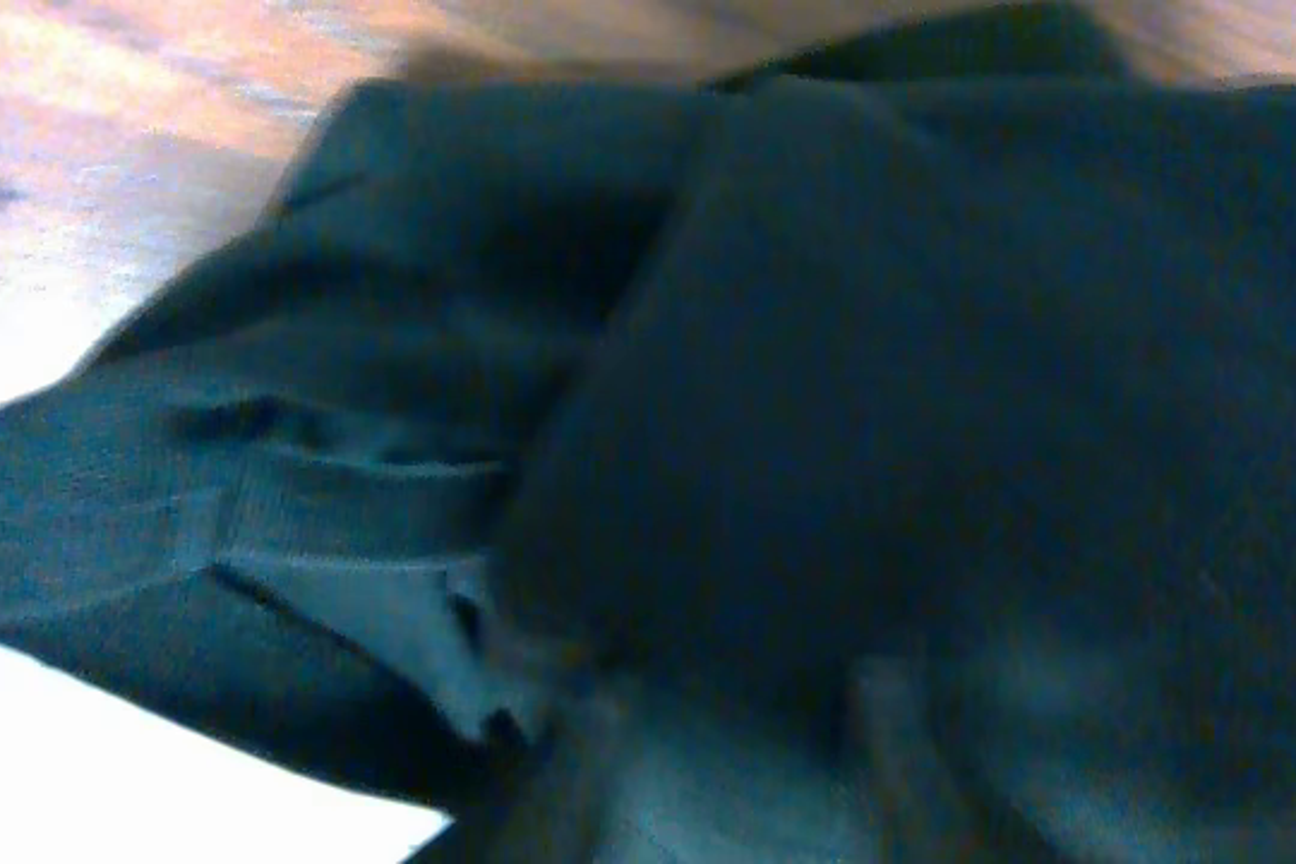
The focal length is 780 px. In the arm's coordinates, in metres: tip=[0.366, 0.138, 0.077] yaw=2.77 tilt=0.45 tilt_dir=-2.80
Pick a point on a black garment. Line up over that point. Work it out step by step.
Black garment: at (771, 375)
Where the gripper would land: (739, 707)
Gap right in the picture ≈ 0.010 m
Gap up in the picture ≈ 0.039 m
Picture right, in the arm's axes = (cos(yaw), sin(yaw)) = (cos(2.77), sin(2.77)) = (-0.932, 0.363)
Picture up, in the arm's axes = (-sin(yaw), cos(yaw)) = (-0.363, -0.932)
Move = gap right × picture right + gap up × picture up = 0.010 × (-0.932, 0.363) + 0.039 × (-0.363, -0.932) = (-0.023, -0.033) m
Goal = tip + move = (0.366, 0.138) + (-0.023, -0.033) = (0.343, 0.105) m
Length of the move = √((-0.023)² + (-0.033)²) = 0.040 m
Lined up before the move (within 0.02 m)? 0.040 ≥ 0.02, so no
